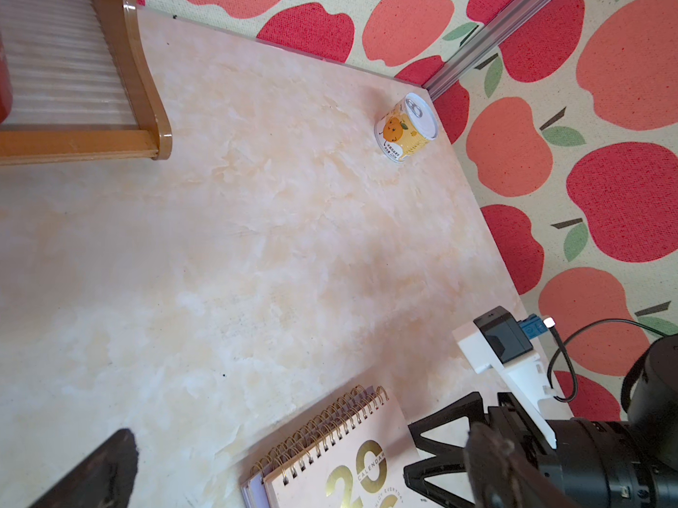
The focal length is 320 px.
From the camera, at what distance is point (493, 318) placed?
0.28 m

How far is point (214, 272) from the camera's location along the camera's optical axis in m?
0.28

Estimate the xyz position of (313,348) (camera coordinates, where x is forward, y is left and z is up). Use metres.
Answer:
(0.317, 0.027, -0.088)

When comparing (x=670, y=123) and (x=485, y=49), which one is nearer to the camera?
(x=670, y=123)

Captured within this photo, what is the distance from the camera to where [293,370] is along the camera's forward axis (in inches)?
11.60

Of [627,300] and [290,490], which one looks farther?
[627,300]

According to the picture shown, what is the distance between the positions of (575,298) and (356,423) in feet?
1.89

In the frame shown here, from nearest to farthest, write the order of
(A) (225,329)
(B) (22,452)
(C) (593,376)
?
(B) (22,452) → (A) (225,329) → (C) (593,376)

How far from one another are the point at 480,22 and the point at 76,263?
772 millimetres

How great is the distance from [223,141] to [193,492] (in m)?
0.29

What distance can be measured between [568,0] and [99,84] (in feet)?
2.45

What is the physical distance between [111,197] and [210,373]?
154 mm

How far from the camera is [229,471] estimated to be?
23.0cm

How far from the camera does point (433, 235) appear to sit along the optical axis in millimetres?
536

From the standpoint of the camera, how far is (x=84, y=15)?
271 mm

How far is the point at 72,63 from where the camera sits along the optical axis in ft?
0.82

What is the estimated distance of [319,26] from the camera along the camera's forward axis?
1.627 feet

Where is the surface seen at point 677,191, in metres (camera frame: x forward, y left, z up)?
(0.566, -0.506, 0.088)

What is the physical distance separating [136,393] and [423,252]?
40.6cm

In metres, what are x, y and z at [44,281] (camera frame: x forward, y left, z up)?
(0.192, 0.199, -0.017)

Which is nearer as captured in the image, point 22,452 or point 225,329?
point 22,452

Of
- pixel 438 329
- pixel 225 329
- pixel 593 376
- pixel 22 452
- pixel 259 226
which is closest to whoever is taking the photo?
pixel 22 452

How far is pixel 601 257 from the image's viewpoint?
2.089ft
